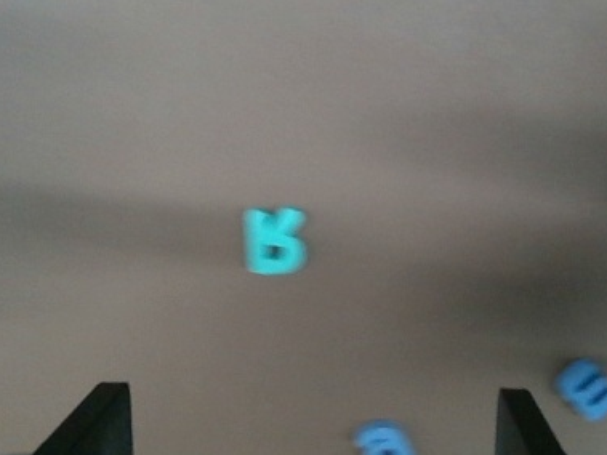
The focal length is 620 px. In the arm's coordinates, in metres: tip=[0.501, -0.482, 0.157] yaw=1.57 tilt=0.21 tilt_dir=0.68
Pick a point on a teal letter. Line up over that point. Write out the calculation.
Teal letter: pixel (276, 252)
Going straight down, the gripper lands at: (292, 231)
Offset right in the image ≈ -0.009 m
Offset up in the image ≈ -0.012 m
Image right, in the arm's axes = (cos(yaw), sin(yaw)) = (cos(1.57), sin(1.57)) = (0.001, 1.000)
Image up, in the arm's axes = (-sin(yaw), cos(yaw)) = (-1.000, 0.001)
Move = offset right × image right + offset up × image up = -0.009 × (0.001, 1.000) + (-0.012) × (-1.000, 0.001) = (0.012, -0.009) m
New position = tip + move = (0.501, -0.482) + (0.012, -0.009) = (0.513, -0.491) m
Length of the move = √(0.012² + (-0.009)²) = 0.015 m
Lined up before moving (within 0.02 m)? 0.015 < 0.02, so yes
